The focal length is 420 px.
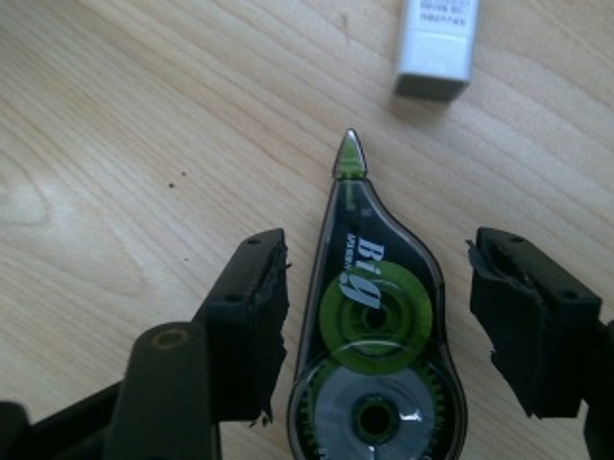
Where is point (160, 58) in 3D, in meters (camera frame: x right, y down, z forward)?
(-0.045, -0.053, 0.133)

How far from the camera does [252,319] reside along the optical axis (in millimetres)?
71

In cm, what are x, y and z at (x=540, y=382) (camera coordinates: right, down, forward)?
(4.0, 2.7, 6.9)

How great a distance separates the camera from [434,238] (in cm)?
12.6

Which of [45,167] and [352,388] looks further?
[45,167]

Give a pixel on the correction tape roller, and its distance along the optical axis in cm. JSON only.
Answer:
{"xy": [375, 336], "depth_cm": 8.7}

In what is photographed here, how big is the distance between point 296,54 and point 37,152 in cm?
8.5

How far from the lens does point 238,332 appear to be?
7.0cm

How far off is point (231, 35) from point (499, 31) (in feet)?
0.276

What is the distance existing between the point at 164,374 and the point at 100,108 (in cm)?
10.3

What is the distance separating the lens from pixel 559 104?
0.406ft

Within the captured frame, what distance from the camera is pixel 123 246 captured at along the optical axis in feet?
0.434

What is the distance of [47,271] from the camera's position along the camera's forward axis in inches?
5.26

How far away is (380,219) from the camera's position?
91 millimetres

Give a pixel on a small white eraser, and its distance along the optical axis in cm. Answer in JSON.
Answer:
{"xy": [436, 43], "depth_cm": 10.6}

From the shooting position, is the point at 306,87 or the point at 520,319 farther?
the point at 306,87

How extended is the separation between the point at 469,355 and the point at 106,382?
0.111 metres

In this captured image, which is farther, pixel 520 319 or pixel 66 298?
pixel 66 298

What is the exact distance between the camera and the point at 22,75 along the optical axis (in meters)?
0.136
